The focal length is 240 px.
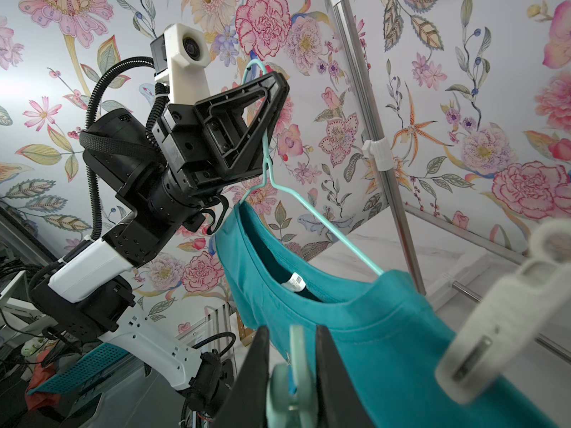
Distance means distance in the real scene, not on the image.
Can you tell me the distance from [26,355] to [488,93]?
5.955 feet

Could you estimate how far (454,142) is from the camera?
1.936 ft

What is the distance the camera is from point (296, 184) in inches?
33.36

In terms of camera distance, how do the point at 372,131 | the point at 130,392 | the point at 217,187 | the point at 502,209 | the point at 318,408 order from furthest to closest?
the point at 130,392 > the point at 502,209 > the point at 372,131 > the point at 217,187 > the point at 318,408

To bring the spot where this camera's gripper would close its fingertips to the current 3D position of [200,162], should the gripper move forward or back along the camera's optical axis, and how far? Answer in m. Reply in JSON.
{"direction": "forward", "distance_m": 0.103}

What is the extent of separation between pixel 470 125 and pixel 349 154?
38.6 centimetres

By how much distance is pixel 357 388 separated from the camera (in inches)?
5.79

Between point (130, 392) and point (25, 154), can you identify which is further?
point (130, 392)

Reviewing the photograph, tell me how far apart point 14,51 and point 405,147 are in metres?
1.030

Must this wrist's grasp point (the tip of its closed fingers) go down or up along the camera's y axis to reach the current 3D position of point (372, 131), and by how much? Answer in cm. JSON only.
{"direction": "up", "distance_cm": 17.1}

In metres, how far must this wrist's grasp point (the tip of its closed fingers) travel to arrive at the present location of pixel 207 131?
0.167

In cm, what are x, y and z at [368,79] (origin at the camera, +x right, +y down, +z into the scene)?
(12.3, -18.5, 34.4)

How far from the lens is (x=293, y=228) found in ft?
2.970

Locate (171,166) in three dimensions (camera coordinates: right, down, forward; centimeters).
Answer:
(-9.3, -3.7, 19.9)

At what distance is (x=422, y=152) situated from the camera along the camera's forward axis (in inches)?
27.81

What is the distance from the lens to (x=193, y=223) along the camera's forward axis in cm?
26.5

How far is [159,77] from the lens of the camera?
21.5 cm

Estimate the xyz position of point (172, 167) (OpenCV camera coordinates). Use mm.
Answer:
(-93, -36, 198)

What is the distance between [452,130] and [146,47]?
31.20 inches

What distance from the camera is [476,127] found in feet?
1.706

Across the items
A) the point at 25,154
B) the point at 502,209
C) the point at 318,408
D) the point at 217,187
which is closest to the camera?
the point at 318,408

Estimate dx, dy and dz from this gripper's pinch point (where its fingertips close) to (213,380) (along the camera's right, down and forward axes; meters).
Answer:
(-0.160, 0.291, 0.444)

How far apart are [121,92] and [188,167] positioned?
600 mm

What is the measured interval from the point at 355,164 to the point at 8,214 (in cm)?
101.7

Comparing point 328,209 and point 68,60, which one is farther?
point 328,209

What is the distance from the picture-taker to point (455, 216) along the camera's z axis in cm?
70.3

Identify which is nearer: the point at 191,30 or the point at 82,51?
the point at 191,30
